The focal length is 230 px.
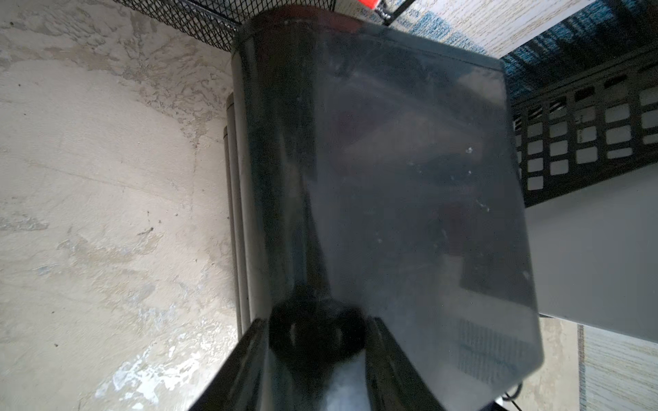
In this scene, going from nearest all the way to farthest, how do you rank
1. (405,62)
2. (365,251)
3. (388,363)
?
(388,363) → (365,251) → (405,62)

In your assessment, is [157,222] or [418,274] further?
[157,222]

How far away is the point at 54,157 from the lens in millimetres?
188

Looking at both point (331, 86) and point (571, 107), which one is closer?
point (331, 86)

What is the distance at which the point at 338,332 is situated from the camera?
0.084 m

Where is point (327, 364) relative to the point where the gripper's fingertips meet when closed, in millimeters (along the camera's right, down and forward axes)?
(2, 4, -14)

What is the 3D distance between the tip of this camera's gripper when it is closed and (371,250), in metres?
0.038

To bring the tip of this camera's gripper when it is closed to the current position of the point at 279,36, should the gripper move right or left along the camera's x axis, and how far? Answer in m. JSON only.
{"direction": "left", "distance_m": 0.017}

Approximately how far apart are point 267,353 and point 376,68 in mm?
126

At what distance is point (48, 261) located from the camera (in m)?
0.183

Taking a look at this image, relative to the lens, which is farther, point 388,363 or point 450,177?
point 450,177

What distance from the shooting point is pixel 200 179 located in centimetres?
22.9

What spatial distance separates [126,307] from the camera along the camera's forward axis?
20.1 centimetres

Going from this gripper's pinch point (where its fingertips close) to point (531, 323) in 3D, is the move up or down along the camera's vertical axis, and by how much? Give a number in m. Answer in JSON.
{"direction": "down", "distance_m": 0.023}

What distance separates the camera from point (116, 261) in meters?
0.200

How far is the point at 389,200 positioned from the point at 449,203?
1.71 inches

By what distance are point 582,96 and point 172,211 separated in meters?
0.435

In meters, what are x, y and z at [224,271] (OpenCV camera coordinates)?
(-0.096, 0.068, 0.234)

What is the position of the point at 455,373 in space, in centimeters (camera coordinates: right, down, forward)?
(6.5, 7.7, 11.0)

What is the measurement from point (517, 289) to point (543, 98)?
0.255 m

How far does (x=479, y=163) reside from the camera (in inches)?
5.55

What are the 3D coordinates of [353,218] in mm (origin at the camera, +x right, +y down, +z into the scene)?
(14, 7, 95)

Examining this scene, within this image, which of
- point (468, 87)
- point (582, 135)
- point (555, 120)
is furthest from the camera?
point (555, 120)

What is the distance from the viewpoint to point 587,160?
8.96 inches

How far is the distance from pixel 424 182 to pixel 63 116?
283 mm

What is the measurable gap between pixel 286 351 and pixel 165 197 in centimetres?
19.8

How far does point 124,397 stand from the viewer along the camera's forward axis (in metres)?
0.198
